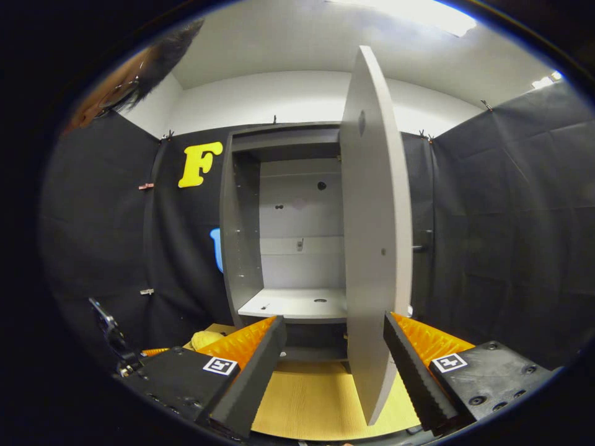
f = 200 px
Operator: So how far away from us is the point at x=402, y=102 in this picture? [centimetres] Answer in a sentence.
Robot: The distance from the camera to the point at x=402, y=102 is 117.8 centimetres.
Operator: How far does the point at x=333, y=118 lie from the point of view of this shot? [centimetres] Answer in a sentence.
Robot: The distance between the camera and the point at x=333, y=118 comes out to 115.0 centimetres.
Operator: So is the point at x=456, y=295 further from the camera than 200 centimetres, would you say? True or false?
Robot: false
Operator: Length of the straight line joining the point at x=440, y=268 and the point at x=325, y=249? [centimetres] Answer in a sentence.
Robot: In the real scene, the point at x=440, y=268 and the point at x=325, y=249 are separated by 75.9 centimetres, point to point.
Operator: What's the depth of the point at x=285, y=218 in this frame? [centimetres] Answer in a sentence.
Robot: The point at x=285, y=218 is at a depth of 81.8 centimetres.
